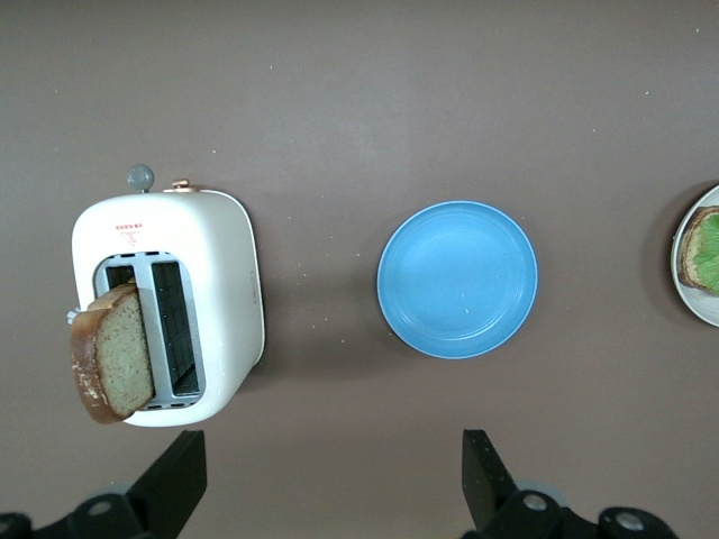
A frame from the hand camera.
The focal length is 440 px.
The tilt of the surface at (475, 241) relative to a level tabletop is 4°.
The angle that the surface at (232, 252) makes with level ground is 89°.
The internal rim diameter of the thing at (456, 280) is 7.3in.
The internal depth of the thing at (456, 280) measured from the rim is 0.6in.
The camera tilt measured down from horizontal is 81°.
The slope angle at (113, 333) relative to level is 88°.
